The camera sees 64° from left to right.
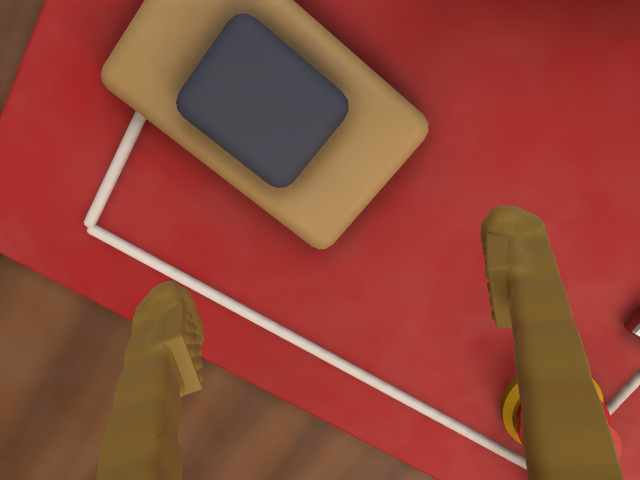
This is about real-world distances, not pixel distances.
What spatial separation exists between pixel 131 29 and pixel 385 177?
0.124 metres

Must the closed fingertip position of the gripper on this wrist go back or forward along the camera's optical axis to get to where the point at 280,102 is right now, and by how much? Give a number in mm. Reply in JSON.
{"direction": "forward", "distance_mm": 29}

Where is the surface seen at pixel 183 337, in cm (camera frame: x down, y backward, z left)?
(2.7, -13.8, 3.7)

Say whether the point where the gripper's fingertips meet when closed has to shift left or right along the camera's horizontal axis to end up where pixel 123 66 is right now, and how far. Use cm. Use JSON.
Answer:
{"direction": "left", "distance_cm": 8.9}

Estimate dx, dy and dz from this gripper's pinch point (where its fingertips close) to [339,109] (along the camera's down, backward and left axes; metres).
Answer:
(-0.065, -0.031, -0.002)

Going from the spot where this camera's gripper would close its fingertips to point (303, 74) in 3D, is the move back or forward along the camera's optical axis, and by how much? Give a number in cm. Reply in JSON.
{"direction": "forward", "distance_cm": 2.7}

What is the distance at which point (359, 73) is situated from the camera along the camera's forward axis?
0.214 metres

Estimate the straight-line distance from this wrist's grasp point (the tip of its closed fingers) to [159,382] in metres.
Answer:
0.072

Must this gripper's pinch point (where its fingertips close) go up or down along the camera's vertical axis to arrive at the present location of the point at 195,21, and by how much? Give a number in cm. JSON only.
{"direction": "up", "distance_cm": 10.2}

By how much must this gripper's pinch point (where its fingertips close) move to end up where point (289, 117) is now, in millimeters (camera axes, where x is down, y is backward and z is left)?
(-62, -31, 18)

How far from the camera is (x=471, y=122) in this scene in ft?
0.795

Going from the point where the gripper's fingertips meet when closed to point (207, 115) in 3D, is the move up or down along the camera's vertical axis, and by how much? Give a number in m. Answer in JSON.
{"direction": "up", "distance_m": 0.063}

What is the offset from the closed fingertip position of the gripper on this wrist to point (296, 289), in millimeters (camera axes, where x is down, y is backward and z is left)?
(14, -99, 18)

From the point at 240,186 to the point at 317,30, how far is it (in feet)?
0.245

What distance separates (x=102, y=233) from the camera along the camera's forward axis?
0.857ft

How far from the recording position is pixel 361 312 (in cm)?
27.6

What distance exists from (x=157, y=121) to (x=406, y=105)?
10.9 centimetres

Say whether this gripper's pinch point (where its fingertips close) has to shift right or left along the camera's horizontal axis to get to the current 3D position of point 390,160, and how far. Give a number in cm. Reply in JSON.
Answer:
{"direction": "right", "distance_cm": 2.6}

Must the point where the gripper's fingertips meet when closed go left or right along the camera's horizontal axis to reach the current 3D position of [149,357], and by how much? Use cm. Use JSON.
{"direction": "left", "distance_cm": 5.1}

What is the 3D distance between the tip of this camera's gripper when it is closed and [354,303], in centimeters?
10.4
